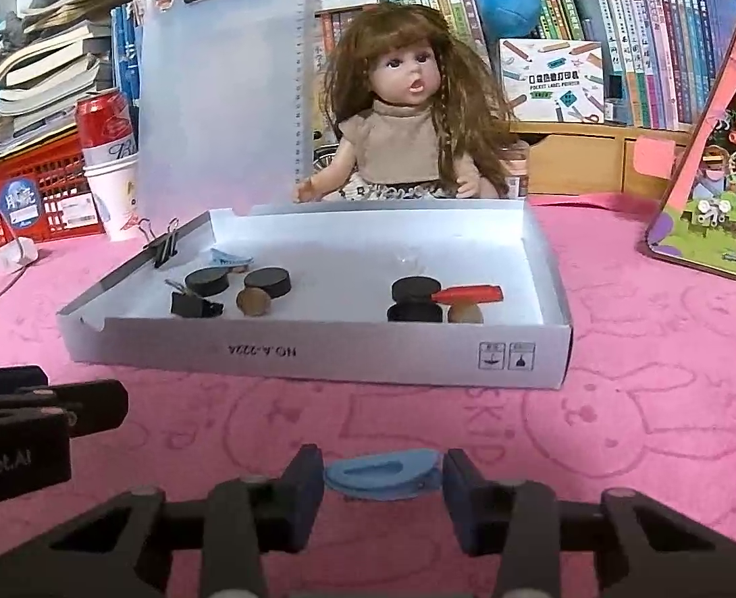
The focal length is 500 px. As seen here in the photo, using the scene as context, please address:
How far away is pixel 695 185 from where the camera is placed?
0.342m

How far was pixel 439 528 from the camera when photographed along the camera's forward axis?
16.8cm

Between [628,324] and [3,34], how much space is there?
3.088ft

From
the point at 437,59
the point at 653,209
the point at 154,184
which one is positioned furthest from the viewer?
the point at 154,184

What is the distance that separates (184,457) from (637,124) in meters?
0.570

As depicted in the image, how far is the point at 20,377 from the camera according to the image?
0.184 m

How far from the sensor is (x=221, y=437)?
0.223 metres

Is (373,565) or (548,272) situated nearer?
(373,565)

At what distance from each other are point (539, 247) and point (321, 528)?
0.820ft

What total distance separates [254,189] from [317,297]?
9.14 inches

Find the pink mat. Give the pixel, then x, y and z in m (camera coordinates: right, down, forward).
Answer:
(692, 435), at (0.151, 0.061, 0.193)

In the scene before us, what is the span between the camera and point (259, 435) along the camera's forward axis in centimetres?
22.3

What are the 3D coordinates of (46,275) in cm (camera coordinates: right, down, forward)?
(-35.9, -3.2, 48.2)

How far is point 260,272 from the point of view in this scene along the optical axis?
0.368 metres

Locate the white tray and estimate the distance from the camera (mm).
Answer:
(321, 358), 252 mm

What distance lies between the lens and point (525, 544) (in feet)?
0.225

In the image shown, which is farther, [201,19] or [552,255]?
[201,19]

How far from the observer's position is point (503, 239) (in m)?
0.423

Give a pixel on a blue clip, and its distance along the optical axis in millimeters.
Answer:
[381, 478], 144 millimeters

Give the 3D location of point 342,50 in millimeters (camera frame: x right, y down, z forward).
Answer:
(-25, -240, 445)

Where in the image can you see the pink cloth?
[658, 448]
